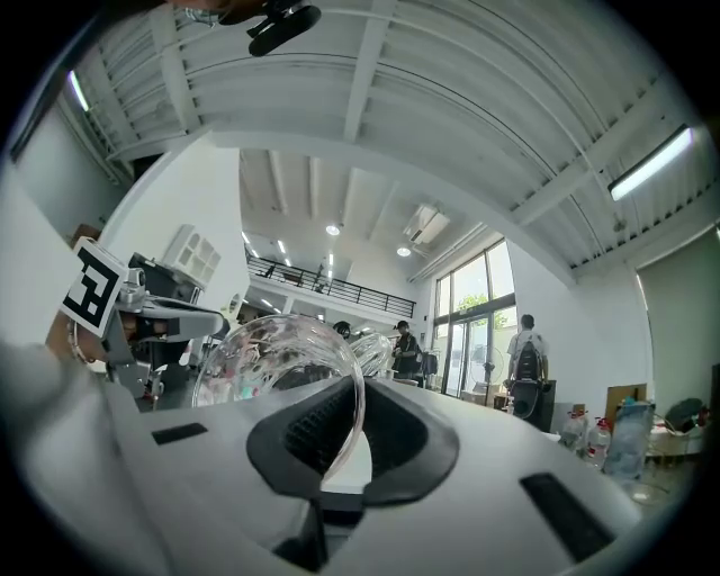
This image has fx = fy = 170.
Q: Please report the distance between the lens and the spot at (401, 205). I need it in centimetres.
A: 551.6 centimetres or so.
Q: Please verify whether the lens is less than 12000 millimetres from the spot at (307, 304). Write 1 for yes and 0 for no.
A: 1
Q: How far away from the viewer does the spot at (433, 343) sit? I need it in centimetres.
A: Somewhere near 606.7 centimetres.
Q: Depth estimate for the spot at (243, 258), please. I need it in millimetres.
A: 3803 millimetres or so.
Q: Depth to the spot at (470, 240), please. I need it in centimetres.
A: Roughly 478.5 centimetres from the viewpoint.
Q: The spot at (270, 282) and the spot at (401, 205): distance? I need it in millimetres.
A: It comes to 5745 millimetres.
